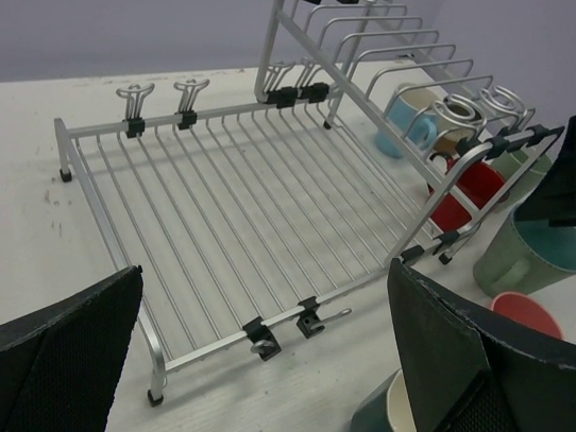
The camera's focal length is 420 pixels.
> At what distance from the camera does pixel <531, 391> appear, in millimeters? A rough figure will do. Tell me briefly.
The estimated depth of pixel <531, 391> from the camera is 71 millimeters.
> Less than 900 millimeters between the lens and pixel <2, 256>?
yes
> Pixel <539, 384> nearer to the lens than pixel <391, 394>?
yes
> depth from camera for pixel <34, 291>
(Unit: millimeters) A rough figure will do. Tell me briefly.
The distance from the camera to pixel <34, 291> is 408 millimeters.
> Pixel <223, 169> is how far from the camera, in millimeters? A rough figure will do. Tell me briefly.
Pixel <223, 169> lies at roughly 586 millimeters from the camera.
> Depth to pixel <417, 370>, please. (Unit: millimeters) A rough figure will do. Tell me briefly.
The distance from the camera to pixel <417, 370> is 120 millimeters.
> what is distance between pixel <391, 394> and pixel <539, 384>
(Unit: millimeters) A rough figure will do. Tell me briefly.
The distance of pixel <391, 394> from pixel <539, 384> is about 299 millimeters.
